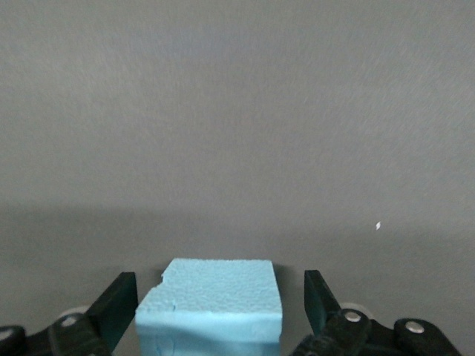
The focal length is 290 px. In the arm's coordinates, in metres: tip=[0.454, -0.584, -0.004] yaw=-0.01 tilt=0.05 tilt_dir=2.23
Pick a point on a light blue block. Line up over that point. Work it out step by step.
Light blue block: pixel (215, 300)
Spot straight below the gripper: (221, 289)
Gap right in the picture ≈ 0.002 m
Gap up in the picture ≈ 0.013 m (measured parallel to the ground, though from here the point appears below the landing spot)
Picture right, in the arm's axes = (cos(yaw), sin(yaw)) = (cos(-0.01), sin(-0.01)) = (1.000, -0.010)
Picture up, in the arm's axes = (-sin(yaw), cos(yaw)) = (0.010, 1.000)
Move = gap right * picture right + gap up * picture up = 0.002 * (1.000, -0.010) + 0.013 * (0.010, 1.000) = (0.002, 0.013) m
Target = tip + move = (0.454, -0.584) + (0.002, 0.013) = (0.456, -0.571) m
Distance to move = sqrt(0.002^2 + 0.013^2) = 0.013 m
Already lined up (within 0.02 m)? 0.013 < 0.02, so yes
